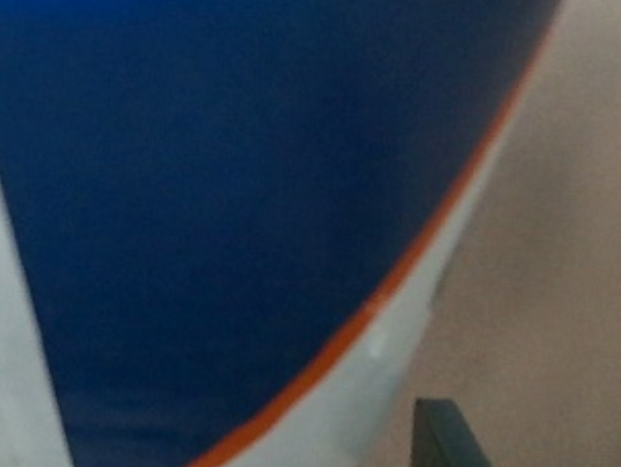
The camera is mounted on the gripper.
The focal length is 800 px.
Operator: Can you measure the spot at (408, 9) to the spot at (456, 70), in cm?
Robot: approximately 0.9 centimeters
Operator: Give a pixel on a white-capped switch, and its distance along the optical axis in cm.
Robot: can't see any white-capped switch
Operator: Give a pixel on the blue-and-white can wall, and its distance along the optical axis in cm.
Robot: (244, 97), 6.0 centimeters
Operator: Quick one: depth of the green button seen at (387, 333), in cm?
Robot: no green button in view
